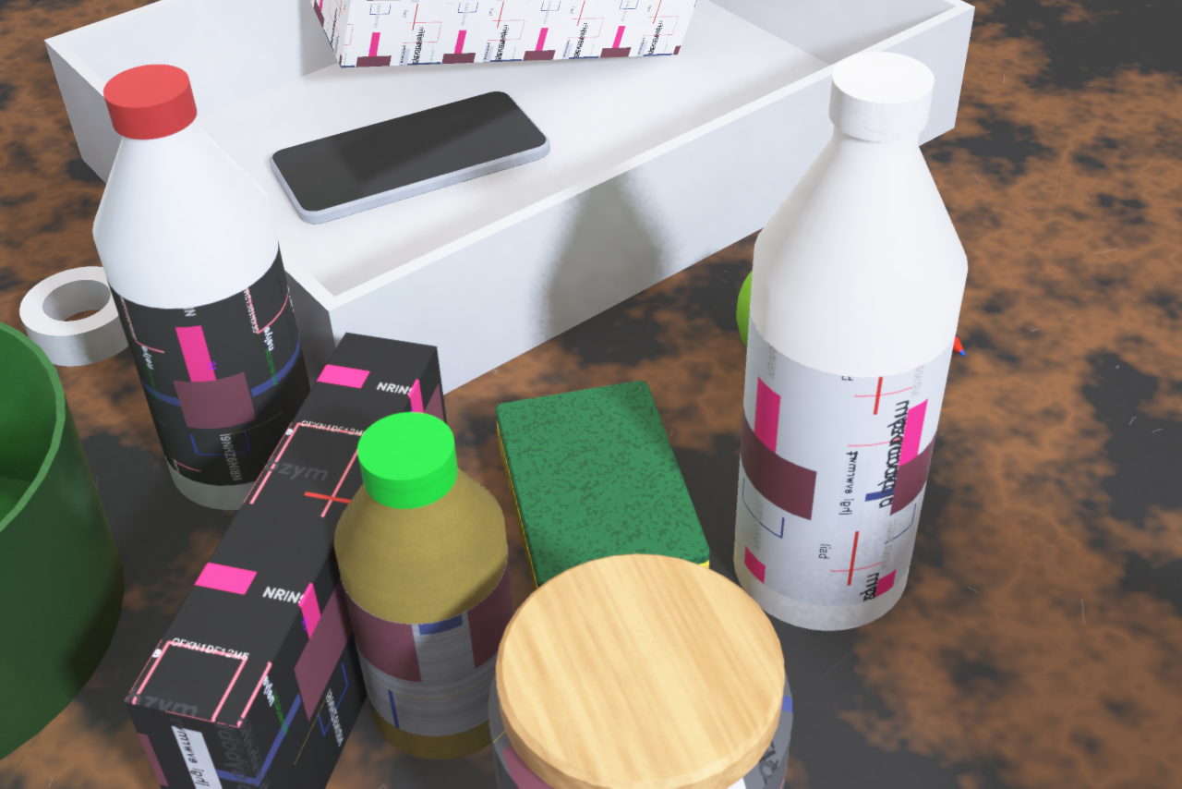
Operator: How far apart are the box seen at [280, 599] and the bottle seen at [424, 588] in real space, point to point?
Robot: 48mm
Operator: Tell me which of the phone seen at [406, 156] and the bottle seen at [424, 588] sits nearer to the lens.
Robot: the bottle
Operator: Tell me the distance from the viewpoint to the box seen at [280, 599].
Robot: 450mm
